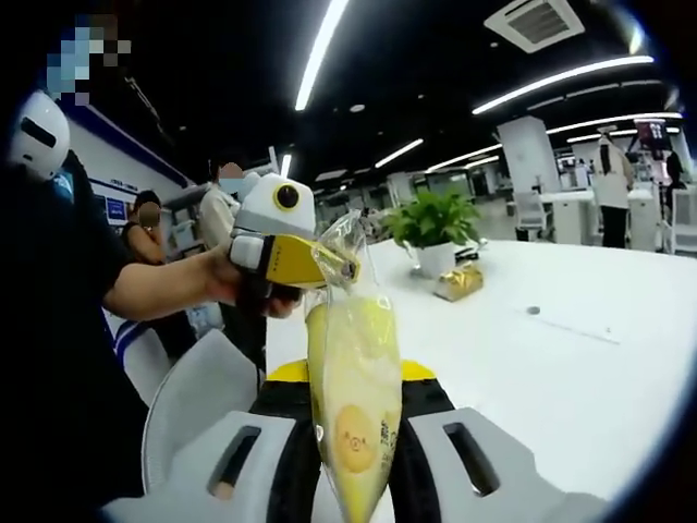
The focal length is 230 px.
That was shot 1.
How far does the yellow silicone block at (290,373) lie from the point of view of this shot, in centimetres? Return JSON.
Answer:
{"result_cm": 8.7}
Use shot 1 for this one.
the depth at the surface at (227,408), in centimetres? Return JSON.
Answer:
{"result_cm": 29.1}
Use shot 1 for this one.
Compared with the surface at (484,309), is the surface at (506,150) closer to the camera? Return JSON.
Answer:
{"result": false}
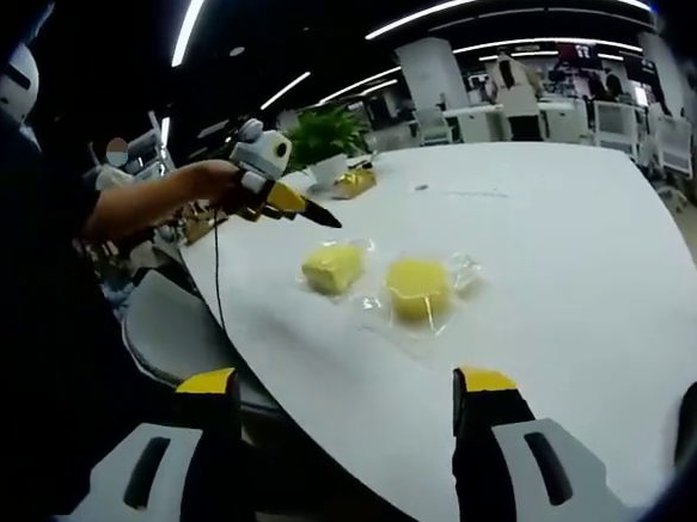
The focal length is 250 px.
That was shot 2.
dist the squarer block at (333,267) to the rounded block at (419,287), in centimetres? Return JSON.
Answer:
{"result_cm": 14.8}
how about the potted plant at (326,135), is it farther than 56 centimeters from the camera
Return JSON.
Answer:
{"result": true}
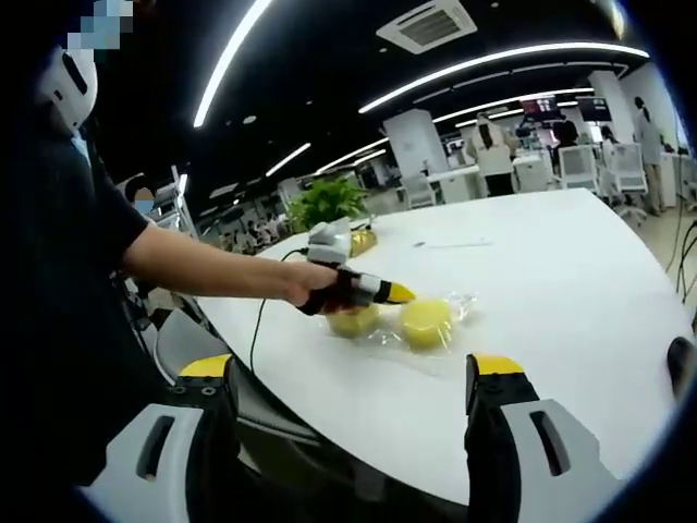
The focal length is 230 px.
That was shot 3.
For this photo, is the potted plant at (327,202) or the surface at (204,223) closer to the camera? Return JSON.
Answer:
{"result": "potted plant at (327,202)"}
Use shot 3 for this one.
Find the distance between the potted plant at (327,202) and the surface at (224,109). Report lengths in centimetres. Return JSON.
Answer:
{"result_cm": 315.8}
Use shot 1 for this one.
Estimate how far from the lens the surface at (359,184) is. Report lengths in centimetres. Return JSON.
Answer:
{"result_cm": 511.2}
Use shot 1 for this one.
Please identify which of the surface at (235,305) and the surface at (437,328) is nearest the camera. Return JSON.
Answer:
{"result": "surface at (235,305)"}
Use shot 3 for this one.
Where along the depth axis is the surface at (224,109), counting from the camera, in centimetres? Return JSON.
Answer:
{"result_cm": 256.9}
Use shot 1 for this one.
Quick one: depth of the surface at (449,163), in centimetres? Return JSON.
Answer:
{"result_cm": 468.2}
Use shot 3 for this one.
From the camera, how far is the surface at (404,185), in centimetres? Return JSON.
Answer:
{"result_cm": 348.2}
